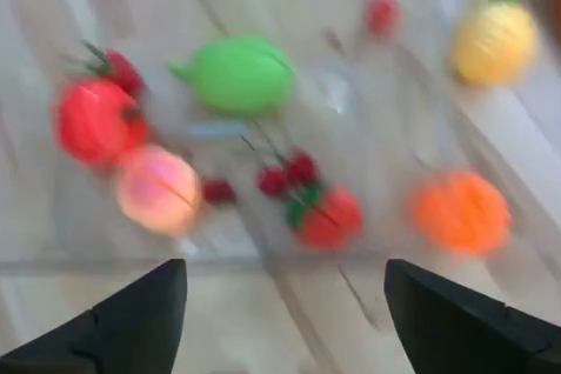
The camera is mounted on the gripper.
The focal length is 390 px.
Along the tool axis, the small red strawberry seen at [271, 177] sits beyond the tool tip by 6.0 in.
